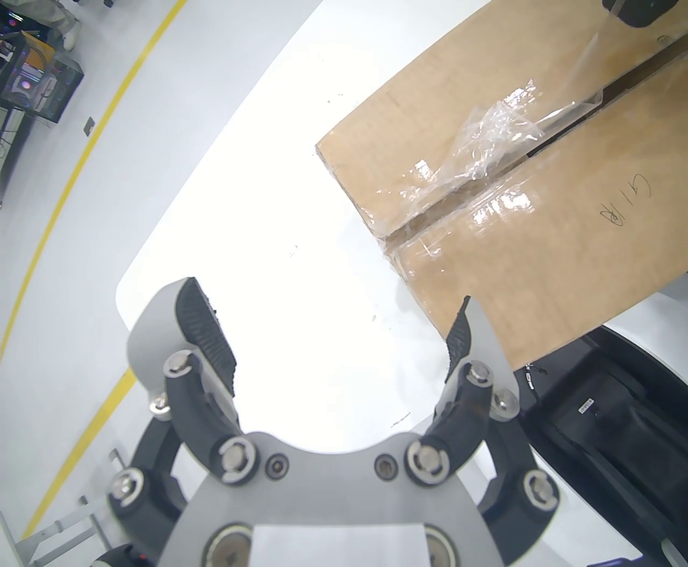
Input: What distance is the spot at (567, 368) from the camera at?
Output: ~603 mm
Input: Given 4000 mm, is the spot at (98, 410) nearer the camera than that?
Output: yep
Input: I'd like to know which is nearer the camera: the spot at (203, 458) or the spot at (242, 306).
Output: the spot at (203, 458)
